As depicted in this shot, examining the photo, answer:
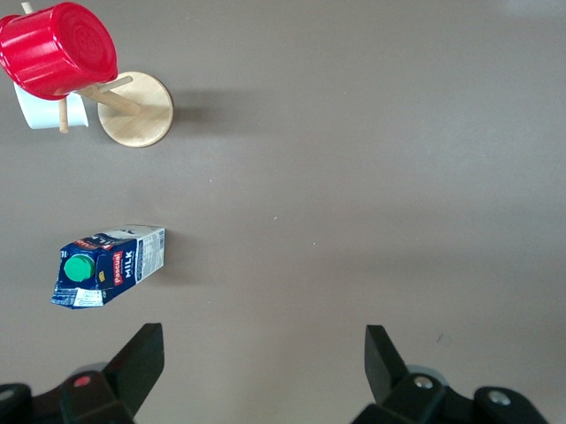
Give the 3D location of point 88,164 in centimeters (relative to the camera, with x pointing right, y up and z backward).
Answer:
(-34.6, 9.0, -59.9)

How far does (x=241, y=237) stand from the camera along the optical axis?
617 mm

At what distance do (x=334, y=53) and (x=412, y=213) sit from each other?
1.014 feet

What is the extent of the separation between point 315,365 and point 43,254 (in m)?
0.542

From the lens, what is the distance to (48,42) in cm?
28.0

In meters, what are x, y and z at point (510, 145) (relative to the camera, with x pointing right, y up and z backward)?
(0.397, 0.125, -0.599)

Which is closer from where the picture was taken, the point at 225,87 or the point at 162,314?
the point at 225,87

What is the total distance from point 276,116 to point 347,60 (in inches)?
5.99

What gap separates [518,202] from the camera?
61.2cm

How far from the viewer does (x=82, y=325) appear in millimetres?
637

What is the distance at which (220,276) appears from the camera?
62.5 cm

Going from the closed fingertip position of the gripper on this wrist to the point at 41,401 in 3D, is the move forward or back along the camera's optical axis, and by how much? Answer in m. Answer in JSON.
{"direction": "back", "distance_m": 0.062}

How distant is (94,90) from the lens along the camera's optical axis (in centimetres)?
43.2

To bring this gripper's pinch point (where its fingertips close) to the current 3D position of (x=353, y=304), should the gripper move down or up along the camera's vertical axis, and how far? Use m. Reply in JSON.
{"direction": "down", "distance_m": 0.102}

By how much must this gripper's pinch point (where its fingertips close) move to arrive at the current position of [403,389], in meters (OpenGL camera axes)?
(0.046, 0.010, 0.063)

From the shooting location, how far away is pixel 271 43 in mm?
576

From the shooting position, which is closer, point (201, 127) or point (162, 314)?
point (201, 127)

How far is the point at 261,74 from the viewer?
582 mm

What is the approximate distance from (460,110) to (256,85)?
0.355 m

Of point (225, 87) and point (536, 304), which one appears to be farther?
point (536, 304)

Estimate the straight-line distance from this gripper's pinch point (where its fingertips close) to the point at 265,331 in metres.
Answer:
0.501

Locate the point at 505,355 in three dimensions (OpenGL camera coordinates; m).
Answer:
(0.420, -0.267, -0.649)

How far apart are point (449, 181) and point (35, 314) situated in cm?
79.7

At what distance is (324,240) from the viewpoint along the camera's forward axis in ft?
2.029

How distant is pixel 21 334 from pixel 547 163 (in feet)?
3.323
